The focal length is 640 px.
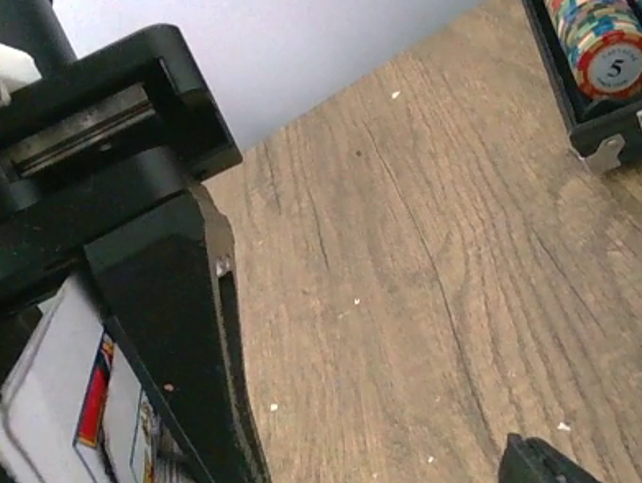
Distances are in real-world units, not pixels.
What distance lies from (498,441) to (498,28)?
1.040 ft

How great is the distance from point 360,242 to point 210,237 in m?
0.308

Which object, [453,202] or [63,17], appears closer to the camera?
[453,202]

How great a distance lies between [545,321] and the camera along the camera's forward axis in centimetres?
31.1

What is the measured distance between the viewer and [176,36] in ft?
0.355

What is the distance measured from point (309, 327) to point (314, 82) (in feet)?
0.997

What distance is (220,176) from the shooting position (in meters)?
0.577

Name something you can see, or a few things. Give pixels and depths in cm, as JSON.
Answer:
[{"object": "wooden table", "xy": [472, 260], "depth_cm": 35.9}]

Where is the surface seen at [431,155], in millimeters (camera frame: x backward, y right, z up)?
(-433, 74, 58)

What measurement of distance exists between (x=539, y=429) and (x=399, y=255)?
0.142m

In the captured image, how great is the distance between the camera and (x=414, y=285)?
14.62 inches

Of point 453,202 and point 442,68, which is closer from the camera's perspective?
point 453,202

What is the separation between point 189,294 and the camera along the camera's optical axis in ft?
0.355

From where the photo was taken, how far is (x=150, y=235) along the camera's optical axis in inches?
4.11

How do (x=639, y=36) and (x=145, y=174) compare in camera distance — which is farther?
(x=639, y=36)

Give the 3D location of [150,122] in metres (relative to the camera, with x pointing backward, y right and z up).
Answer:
(-0.112, -0.030, 0.021)

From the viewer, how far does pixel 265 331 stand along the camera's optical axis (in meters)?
0.418

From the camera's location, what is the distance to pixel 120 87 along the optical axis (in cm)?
10.8
